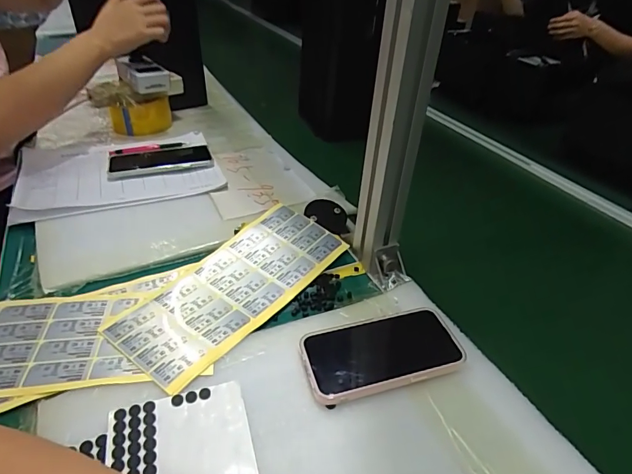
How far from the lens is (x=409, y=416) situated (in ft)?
1.20

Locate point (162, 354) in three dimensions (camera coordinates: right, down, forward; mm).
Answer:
(-146, 112, 404)

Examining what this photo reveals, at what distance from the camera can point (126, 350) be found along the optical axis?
1.342 feet

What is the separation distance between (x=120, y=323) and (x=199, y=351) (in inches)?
3.68

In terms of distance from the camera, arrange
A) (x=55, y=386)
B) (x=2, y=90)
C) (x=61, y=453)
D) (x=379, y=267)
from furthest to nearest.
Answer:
(x=2, y=90), (x=379, y=267), (x=55, y=386), (x=61, y=453)

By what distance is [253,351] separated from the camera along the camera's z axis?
1.347 feet

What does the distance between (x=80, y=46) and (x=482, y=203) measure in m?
0.71

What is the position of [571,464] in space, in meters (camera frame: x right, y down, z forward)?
(0.201, 0.179, 0.334)

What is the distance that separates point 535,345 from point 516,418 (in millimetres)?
527

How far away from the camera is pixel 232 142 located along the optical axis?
800 millimetres

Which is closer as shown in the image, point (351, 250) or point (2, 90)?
point (351, 250)

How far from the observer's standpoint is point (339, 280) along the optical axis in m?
0.52

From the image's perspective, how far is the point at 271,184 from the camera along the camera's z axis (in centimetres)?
67.1

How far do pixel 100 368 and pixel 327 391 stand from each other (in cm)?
21.0

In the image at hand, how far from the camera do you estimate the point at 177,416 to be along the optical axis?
1.165 feet

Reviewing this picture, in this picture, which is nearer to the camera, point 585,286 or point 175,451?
point 175,451

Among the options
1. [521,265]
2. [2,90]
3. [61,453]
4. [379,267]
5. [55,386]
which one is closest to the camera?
[61,453]

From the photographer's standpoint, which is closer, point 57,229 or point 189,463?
point 189,463

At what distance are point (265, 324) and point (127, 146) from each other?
1.585 ft

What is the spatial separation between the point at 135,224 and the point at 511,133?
33.91 inches

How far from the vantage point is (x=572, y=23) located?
1.35 metres

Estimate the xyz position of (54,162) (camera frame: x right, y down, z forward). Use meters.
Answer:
(-0.431, -0.123, 0.698)

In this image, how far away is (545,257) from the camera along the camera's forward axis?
0.76 metres
